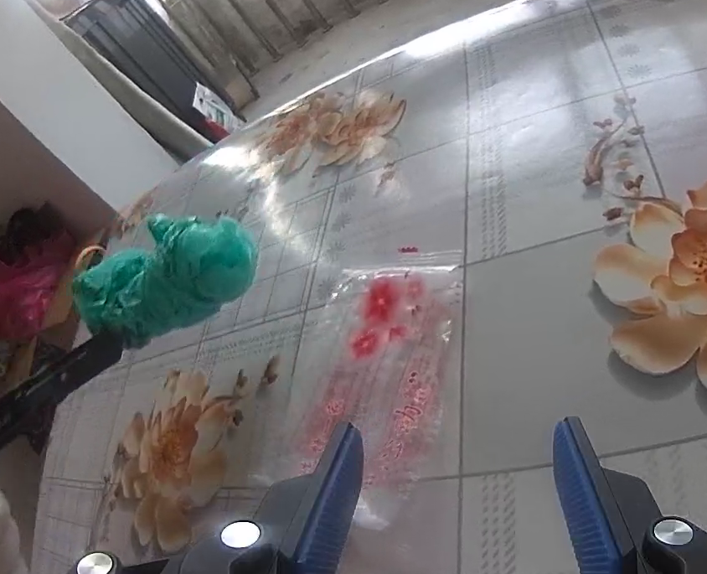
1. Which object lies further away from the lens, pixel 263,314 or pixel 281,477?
Pixel 263,314, I'd say.
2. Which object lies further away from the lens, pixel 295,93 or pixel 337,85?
Pixel 295,93, I'd say.
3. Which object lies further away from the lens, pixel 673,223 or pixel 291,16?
Pixel 291,16, I'd say.
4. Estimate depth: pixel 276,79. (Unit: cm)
Pixel 276,79 sits about 218.1 centimetres away.
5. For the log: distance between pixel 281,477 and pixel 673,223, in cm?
I get 21.6 centimetres.
